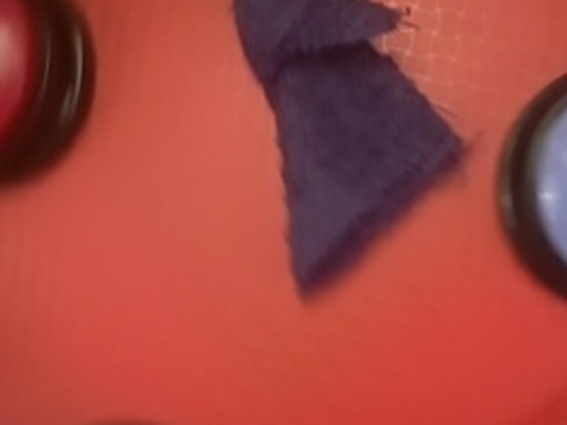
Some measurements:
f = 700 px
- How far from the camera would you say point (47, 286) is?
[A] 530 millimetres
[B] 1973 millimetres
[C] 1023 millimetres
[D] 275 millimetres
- D
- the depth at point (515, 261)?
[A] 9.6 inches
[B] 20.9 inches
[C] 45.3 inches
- A
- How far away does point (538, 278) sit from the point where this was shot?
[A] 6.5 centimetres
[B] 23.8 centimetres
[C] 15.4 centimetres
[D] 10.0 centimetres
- B
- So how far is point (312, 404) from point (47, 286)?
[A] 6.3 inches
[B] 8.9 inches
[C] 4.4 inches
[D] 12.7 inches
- C
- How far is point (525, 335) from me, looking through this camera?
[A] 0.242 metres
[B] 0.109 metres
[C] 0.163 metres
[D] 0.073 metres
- A
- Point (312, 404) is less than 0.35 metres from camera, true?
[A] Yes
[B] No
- A
